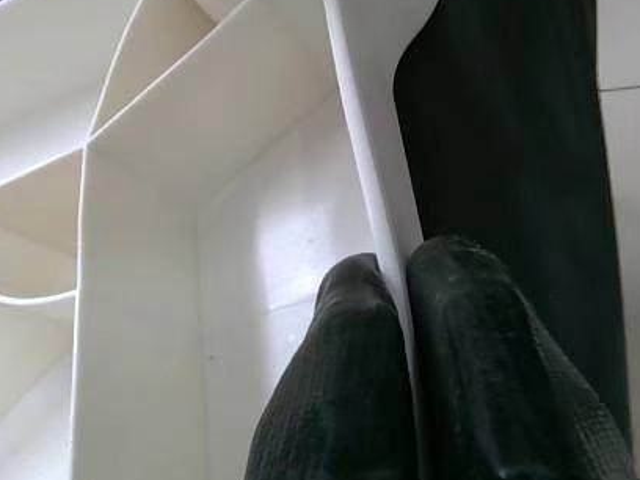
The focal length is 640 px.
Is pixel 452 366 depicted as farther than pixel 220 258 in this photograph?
No

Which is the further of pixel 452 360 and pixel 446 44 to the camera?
pixel 446 44

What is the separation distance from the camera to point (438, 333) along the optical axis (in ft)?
0.231

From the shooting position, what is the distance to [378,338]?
69 mm

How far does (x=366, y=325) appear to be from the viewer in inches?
2.78

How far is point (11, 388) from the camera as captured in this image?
191 millimetres

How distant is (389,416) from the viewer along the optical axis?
0.062 metres

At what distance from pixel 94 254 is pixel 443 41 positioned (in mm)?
98

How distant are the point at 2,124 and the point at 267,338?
0.460 ft

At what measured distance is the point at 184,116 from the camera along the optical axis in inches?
6.21

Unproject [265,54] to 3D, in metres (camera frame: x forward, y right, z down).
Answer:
(0.149, -0.012, -0.043)

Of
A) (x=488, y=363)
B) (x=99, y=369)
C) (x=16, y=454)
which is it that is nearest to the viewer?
(x=488, y=363)

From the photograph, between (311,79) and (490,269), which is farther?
(311,79)

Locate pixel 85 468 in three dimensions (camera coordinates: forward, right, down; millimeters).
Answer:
(119, -42, 41)

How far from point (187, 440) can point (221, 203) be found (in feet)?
0.201

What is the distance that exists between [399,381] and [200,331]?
103 millimetres

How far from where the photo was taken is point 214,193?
0.175 m

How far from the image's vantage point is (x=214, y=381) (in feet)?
0.510

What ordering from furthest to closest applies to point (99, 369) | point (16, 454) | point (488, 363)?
point (16, 454), point (99, 369), point (488, 363)

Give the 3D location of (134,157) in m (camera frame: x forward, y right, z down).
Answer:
(0.162, -0.046, -0.021)

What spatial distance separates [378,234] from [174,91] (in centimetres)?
8.3

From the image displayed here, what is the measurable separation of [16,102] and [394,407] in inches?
8.00

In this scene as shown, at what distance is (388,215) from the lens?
0.090 meters
